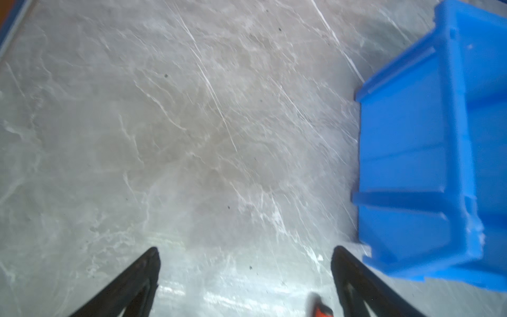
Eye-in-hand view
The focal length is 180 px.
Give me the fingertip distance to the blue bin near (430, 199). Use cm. 15.3
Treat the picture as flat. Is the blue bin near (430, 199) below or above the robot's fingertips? above
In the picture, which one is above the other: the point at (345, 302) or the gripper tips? the gripper tips
